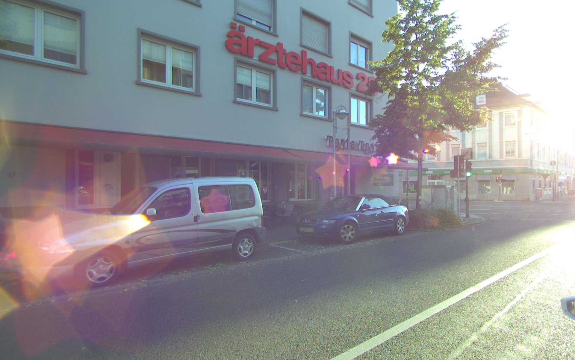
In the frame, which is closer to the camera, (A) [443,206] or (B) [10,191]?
(B) [10,191]

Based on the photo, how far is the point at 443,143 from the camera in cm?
3957

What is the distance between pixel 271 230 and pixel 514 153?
38.5 meters

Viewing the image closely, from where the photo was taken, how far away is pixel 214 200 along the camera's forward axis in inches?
263

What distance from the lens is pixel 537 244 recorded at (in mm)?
7618

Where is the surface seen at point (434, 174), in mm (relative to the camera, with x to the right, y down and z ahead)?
(19753, -1048, 40338)

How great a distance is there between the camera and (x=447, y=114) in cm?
1137

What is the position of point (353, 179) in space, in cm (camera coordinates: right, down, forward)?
(338, -13, 1566)

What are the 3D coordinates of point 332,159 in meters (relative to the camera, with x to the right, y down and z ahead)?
(1.66, -0.85, 11.36)

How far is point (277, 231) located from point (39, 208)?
21.9 ft

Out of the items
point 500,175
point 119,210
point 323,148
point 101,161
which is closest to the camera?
point 119,210

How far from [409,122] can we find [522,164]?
1257 inches

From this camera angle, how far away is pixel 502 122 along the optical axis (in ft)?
120

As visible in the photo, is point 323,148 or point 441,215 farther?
point 323,148

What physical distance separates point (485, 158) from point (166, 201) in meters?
41.4

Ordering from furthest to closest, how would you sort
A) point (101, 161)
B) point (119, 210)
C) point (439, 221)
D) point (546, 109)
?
point (546, 109)
point (439, 221)
point (101, 161)
point (119, 210)

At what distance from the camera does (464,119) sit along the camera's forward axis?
1085 centimetres

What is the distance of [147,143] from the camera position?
25.6 feet

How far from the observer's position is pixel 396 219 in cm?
995

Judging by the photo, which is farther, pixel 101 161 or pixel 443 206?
pixel 443 206

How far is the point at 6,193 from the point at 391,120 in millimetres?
13202

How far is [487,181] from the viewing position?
3727 centimetres

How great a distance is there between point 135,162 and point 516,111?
42.7 meters
